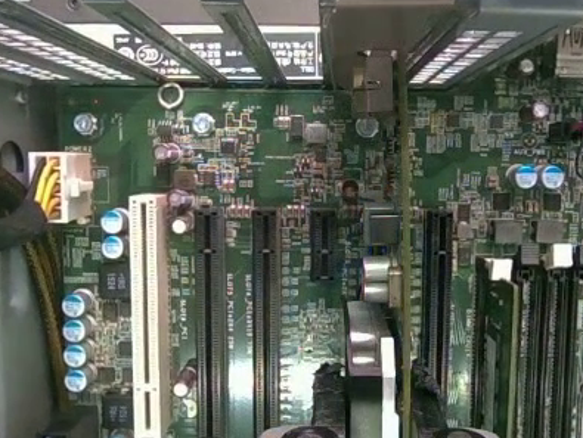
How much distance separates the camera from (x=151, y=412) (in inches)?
8.19

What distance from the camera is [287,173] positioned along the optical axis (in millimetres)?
210

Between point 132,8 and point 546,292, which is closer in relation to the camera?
point 132,8

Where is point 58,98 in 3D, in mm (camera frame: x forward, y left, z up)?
(212, 82, 43)

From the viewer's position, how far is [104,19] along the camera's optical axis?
126mm

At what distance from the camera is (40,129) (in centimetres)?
21.4

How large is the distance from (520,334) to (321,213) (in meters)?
0.086

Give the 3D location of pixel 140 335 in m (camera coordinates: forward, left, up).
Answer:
(0.207, 0.052, -0.040)

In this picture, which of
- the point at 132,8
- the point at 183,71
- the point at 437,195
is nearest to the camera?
the point at 132,8

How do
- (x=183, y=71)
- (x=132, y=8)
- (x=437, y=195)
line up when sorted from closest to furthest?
(x=132, y=8) → (x=183, y=71) → (x=437, y=195)

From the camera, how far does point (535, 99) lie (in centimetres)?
20.1

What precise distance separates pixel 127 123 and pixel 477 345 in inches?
5.93

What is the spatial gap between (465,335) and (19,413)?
0.157m

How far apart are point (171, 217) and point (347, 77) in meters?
0.080

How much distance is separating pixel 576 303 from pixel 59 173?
18.4 centimetres

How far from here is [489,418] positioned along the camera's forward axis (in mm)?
200

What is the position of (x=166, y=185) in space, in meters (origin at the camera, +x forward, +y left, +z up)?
(0.213, 0.044, 0.012)

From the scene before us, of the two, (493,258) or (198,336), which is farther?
(198,336)

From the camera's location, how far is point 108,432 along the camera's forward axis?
219mm

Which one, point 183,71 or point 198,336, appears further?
point 198,336

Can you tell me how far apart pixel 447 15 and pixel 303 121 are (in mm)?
106

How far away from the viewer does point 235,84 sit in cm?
20.5

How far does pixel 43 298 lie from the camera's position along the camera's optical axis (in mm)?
213
